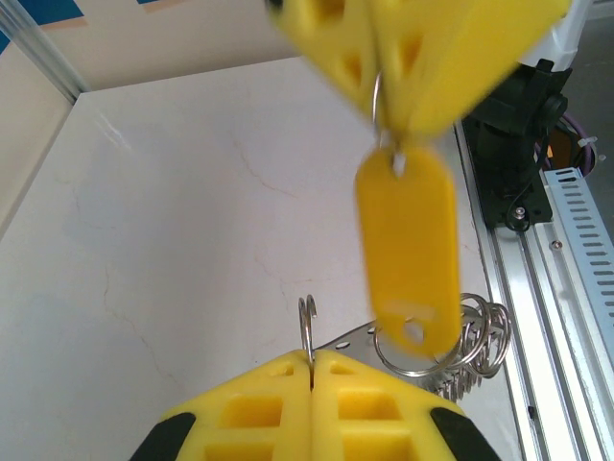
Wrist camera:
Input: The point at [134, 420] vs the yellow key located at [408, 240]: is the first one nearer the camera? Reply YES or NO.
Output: NO.
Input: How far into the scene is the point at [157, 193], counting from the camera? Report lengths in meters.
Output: Around 0.578 m.
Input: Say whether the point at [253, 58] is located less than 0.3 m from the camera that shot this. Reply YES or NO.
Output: NO.
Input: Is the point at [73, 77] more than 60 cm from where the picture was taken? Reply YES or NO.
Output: YES.
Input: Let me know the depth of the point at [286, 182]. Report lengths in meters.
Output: Around 0.534 m.
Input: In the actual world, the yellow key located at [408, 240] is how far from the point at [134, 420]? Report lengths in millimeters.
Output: Around 439 mm.
